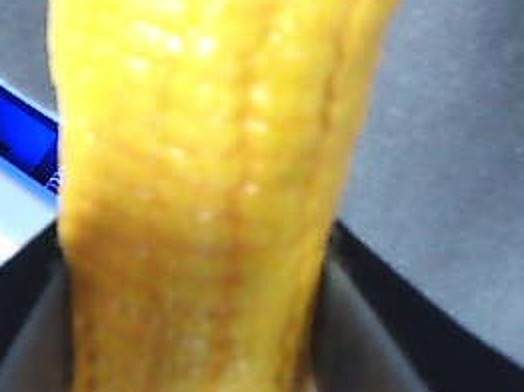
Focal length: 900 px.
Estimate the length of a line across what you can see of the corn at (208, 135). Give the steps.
True span ≈ 3.5 cm
Edges: (60, 132), (356, 138)
Span in pixels = √((356 − 60)² + (138 − 132)²) = 296 px
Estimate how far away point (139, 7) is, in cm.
9.4
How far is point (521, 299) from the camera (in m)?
0.313
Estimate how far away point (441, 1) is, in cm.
32.0
